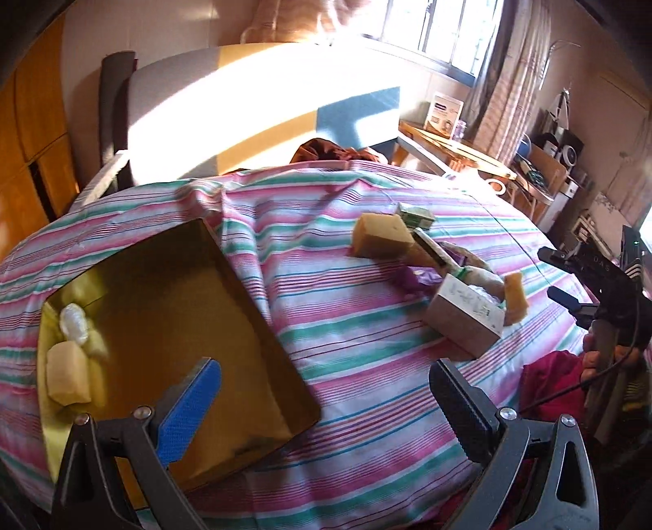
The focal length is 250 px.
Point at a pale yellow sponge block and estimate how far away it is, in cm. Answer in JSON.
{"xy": [381, 236], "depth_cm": 32.5}
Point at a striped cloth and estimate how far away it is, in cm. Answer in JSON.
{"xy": [381, 459], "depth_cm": 18.2}
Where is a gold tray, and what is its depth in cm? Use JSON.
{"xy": [166, 302], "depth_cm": 26.0}
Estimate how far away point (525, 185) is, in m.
1.237
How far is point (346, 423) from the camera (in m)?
0.204
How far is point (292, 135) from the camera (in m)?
0.829
